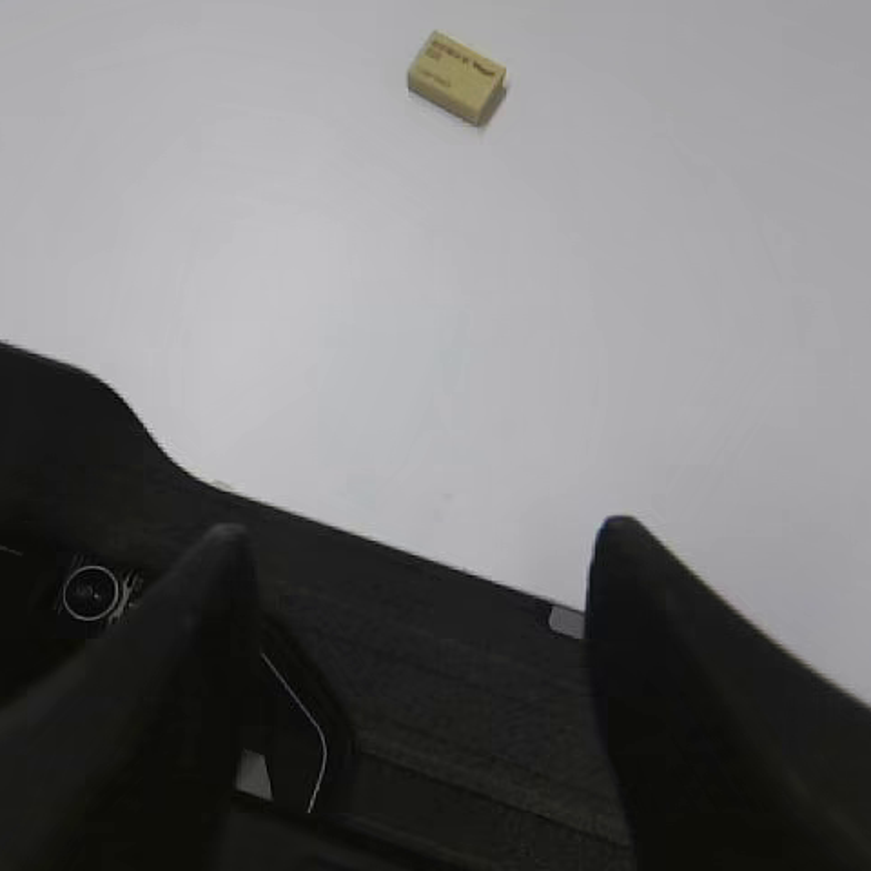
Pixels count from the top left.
Query: The eraser: does the gripper go up or down in its camera picture to point straight at it?
Result: Up
Query: Tool tip moves 46cm along its heading. Still short of the eraser afterwards?
Result: No
Query: Before grasping the eraser, does the gripper need to go left?
Result: No
